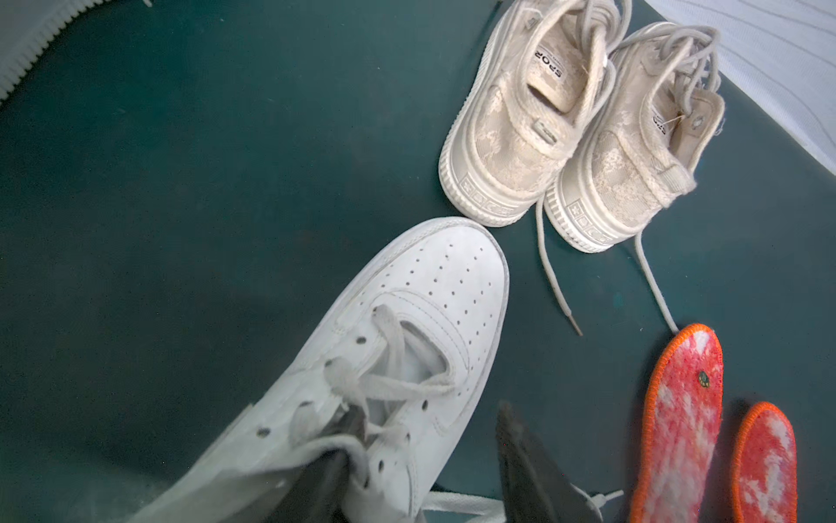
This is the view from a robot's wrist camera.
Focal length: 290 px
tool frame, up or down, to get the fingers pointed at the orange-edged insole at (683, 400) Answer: down
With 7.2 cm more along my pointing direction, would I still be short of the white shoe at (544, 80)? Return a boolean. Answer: True
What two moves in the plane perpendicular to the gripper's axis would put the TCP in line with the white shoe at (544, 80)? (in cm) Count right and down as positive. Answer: 8.0, -9.9
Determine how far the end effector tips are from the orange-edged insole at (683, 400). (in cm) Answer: 26.8
